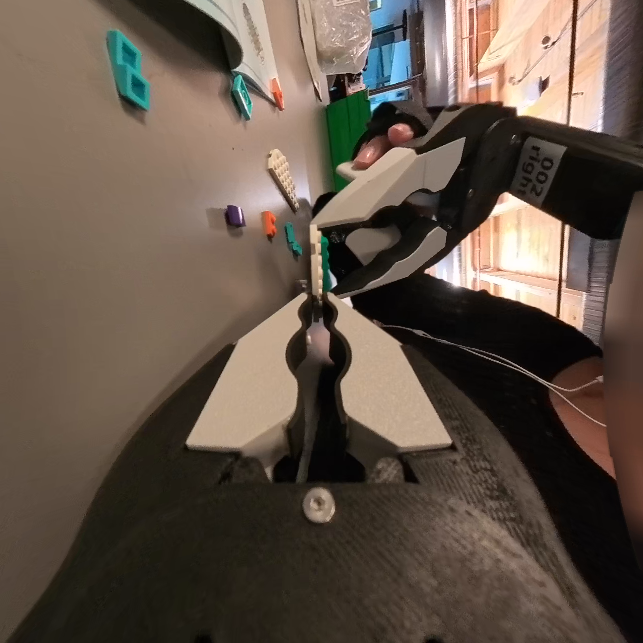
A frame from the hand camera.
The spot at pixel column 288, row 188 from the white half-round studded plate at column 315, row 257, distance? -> approx 14.3 cm
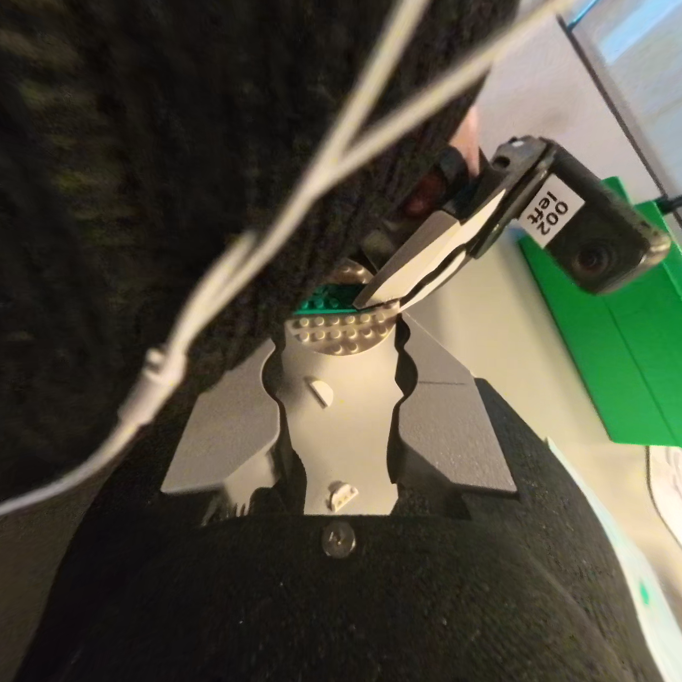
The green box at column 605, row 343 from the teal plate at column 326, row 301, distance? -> approx 33.8 cm
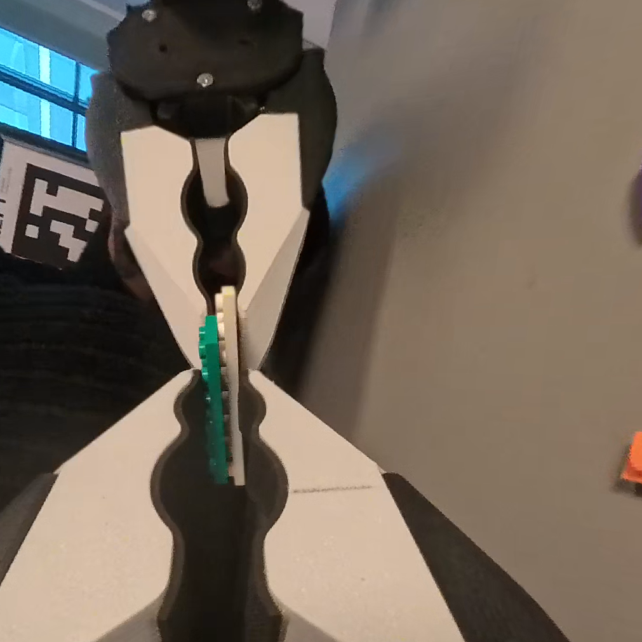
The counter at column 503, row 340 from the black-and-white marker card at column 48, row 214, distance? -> approx 90.7 cm
